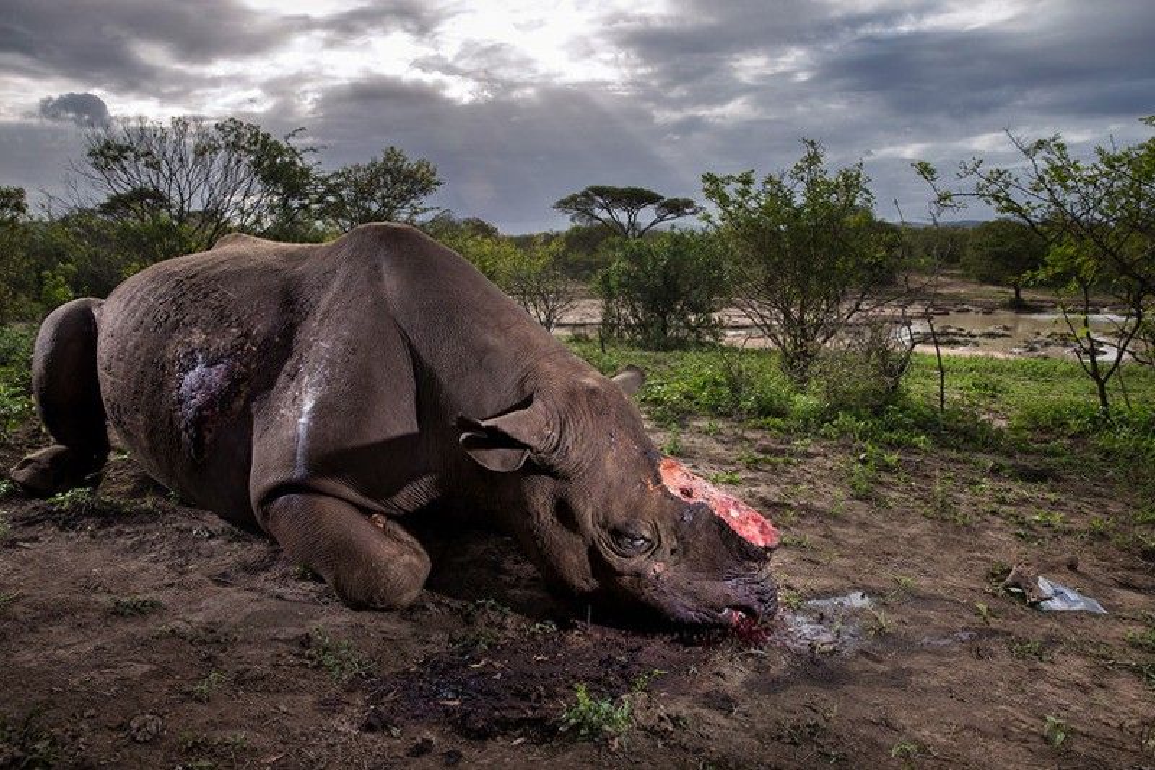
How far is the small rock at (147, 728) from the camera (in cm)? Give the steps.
Edge pixels: (128, 728), (162, 728)
Real size ≈ 12.9 cm
Size in the image = 162 − 128 = 34 px
Focal length ≈ 790 px
Depth = focal length × real size / size in the image = 790 × 12.9 / 34 = 299.7 cm
